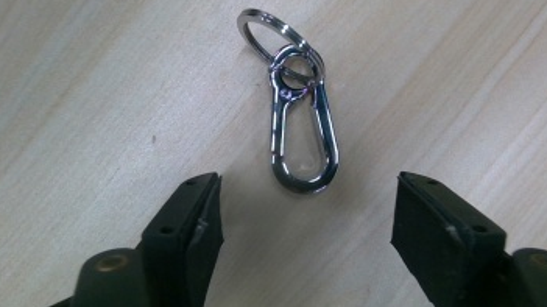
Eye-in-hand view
A grasp on the shiny metal carabiner requires a jaw opening of about twenty millimetres.
The estimated length of the shiny metal carabiner is forty-seven millimetres.
